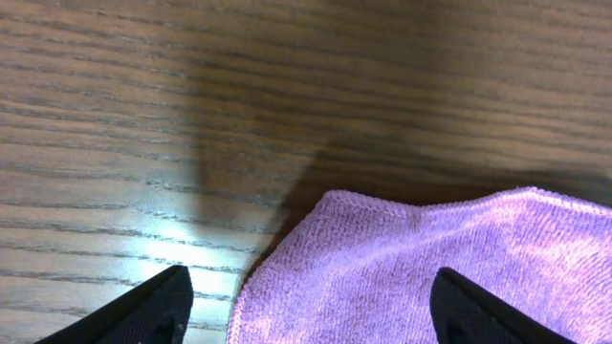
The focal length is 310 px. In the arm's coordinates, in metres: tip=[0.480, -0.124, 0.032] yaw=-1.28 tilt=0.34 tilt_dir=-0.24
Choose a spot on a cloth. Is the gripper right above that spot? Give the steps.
Cloth: pixel (337, 290)
Spot straight below the gripper: (291, 241)
Gap right in the picture ~ 0.020 m
Gap up in the picture ~ -0.026 m
Picture right, in the arm's axes = (cos(yaw), sin(yaw)) = (cos(-1.28), sin(-1.28)) = (0.287, -0.958)
Picture up, in the arm's axes = (-sin(yaw), cos(yaw)) = (0.958, 0.287)
Move = gap right * picture right + gap up * picture up = 0.020 * (0.287, -0.958) + (-0.026) * (0.958, 0.287) = (-0.019, -0.027) m
Target = tip + move = (0.480, -0.124) + (-0.019, -0.027) = (0.461, -0.151) m
Length of the move = sqrt((-0.019)**2 + (-0.027)**2) = 0.033 m
Lined up (within 0.02 m)? 0.033 >= 0.02, so no
